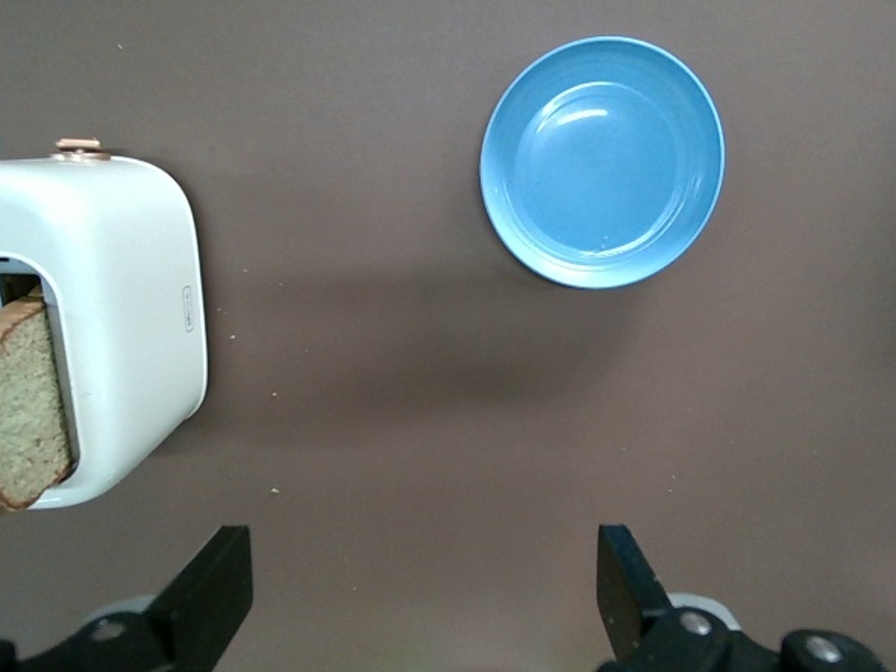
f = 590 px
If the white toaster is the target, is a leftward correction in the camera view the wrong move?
No.
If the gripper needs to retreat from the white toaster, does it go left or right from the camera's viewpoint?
Right.
